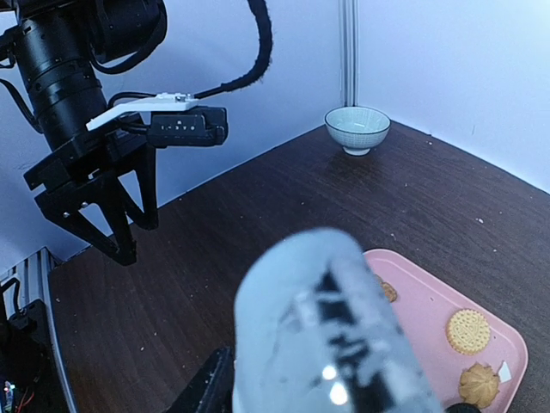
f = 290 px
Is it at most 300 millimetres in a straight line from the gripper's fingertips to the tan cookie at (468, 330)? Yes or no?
yes

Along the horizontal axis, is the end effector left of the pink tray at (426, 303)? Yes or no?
yes

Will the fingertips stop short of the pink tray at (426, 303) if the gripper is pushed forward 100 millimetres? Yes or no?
yes

